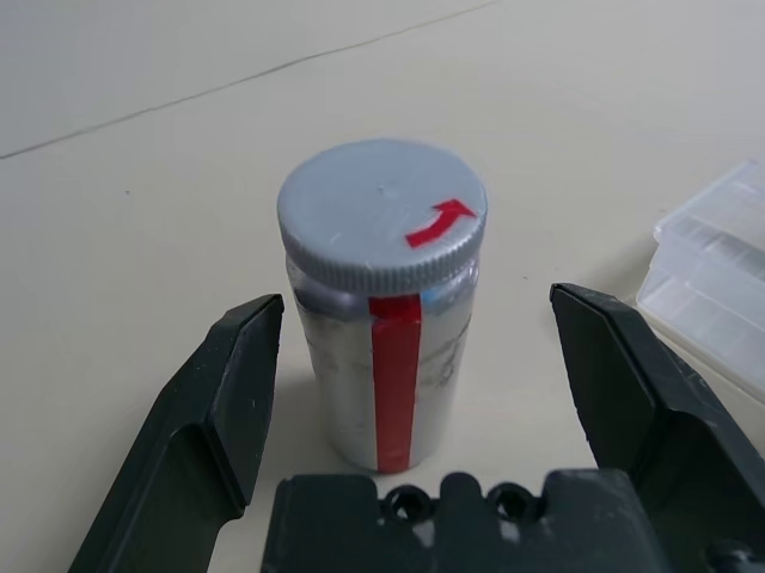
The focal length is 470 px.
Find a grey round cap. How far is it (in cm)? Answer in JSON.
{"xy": [384, 215], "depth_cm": 9.7}
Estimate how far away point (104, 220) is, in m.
0.26
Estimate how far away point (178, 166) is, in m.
0.29
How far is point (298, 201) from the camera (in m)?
0.10
